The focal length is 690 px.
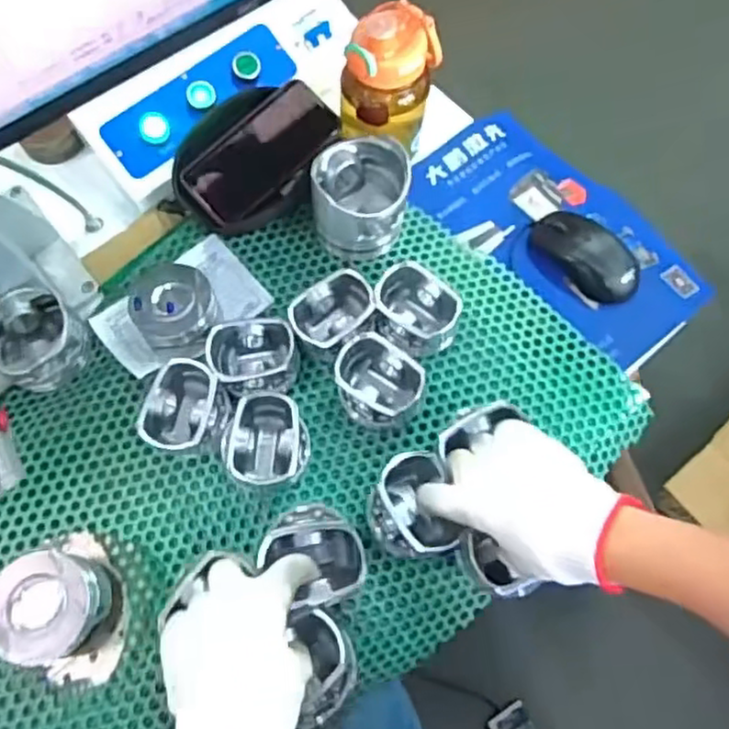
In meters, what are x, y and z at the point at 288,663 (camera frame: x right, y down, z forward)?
(-0.049, 0.190, 0.457)

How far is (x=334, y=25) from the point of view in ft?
2.415

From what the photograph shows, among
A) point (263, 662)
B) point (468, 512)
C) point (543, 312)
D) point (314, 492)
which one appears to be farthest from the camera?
point (543, 312)

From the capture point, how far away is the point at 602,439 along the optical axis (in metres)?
0.629

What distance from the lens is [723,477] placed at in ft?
3.932

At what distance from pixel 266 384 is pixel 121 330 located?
16.1cm

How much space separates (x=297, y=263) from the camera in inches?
26.26

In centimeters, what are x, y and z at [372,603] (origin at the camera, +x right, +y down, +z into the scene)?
(0.5, 18.9, 56.6)

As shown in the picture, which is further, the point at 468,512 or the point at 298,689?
the point at 468,512

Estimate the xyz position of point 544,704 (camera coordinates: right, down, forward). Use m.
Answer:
(0.318, 0.600, 1.293)

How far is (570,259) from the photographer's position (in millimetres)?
685

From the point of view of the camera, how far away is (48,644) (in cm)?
49.9

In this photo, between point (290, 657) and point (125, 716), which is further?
point (125, 716)

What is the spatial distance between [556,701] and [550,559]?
0.953 m

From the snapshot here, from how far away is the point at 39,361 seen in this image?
0.596m

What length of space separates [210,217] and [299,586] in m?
0.366

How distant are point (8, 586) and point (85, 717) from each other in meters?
0.124

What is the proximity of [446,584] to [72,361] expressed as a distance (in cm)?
39.2

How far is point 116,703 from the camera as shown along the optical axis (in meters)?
0.543

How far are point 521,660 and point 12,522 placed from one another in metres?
0.993

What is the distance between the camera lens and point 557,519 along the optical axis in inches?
18.96

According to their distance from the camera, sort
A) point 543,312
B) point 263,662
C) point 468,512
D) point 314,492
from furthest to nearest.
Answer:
point 543,312
point 314,492
point 468,512
point 263,662

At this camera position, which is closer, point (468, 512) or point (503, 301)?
point (468, 512)
